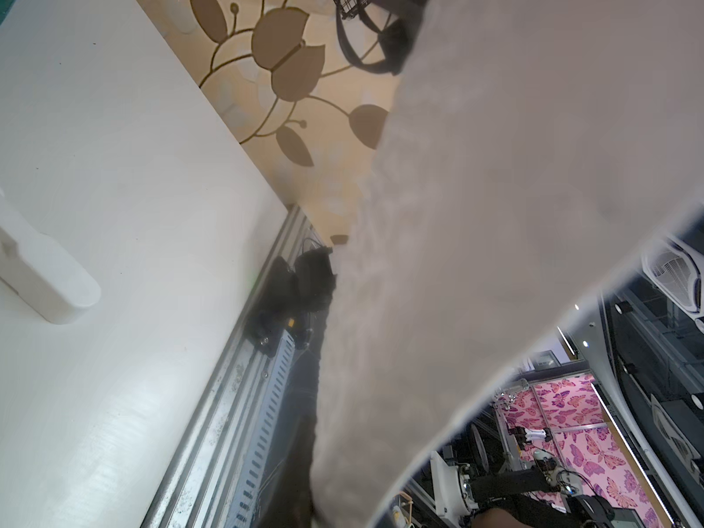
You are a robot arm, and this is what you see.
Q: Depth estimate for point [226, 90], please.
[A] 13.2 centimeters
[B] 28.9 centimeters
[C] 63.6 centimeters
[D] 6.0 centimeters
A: [C] 63.6 centimeters
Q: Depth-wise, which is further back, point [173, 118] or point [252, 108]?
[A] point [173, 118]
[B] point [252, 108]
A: [B] point [252, 108]
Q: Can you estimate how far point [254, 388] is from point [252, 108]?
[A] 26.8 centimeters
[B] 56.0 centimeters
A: [B] 56.0 centimeters
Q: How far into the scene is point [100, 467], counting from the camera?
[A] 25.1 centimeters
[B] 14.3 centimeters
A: [A] 25.1 centimeters
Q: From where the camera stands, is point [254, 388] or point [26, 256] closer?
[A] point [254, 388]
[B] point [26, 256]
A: [B] point [26, 256]
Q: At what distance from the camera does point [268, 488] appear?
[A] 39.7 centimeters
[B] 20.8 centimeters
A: [A] 39.7 centimeters
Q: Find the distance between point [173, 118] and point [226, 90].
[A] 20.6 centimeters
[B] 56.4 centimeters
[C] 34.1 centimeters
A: [A] 20.6 centimeters
